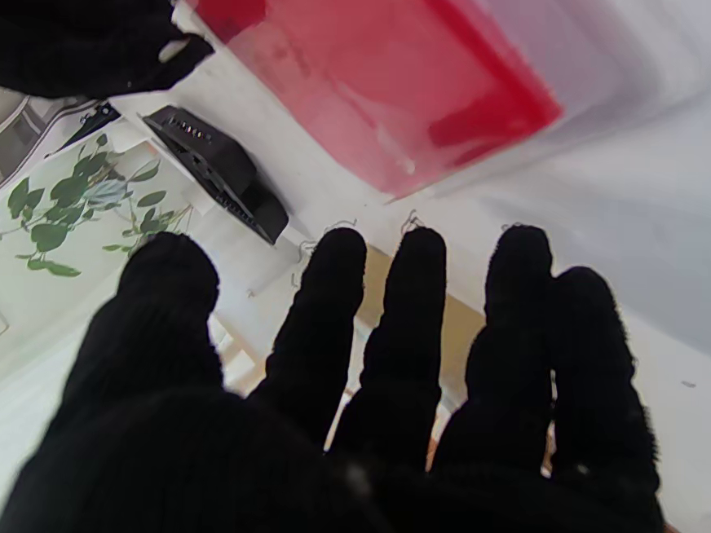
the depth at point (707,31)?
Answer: ~0.085 meters
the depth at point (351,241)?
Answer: ~0.137 meters
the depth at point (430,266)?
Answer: ~0.134 meters
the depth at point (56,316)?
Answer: ~0.811 meters
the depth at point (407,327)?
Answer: ~0.124 meters
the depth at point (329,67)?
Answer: ~0.180 meters
